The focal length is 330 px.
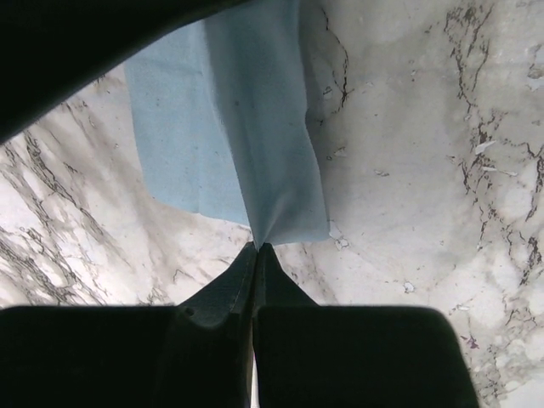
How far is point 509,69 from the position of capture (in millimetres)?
99

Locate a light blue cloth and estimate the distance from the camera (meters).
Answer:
[246, 127], 0.131 meters

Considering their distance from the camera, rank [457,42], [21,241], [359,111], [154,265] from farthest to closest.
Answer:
[21,241] > [154,265] > [359,111] > [457,42]

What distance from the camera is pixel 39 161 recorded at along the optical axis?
0.174 meters

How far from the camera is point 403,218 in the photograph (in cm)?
14.3

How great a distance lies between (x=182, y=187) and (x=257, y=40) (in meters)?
0.079

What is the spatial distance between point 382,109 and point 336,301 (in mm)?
117

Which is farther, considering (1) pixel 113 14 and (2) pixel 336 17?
(2) pixel 336 17

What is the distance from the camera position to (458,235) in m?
0.142

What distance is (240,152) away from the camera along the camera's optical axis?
0.138 metres

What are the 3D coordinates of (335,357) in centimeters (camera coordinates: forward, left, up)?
(3.0, -0.5, -1.4)

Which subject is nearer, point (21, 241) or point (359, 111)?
point (359, 111)

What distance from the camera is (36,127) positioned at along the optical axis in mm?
159

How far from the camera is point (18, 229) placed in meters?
0.223

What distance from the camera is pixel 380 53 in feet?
0.343

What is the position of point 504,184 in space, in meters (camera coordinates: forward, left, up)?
(0.123, -0.085, 0.009)

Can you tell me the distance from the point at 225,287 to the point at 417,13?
0.096 meters
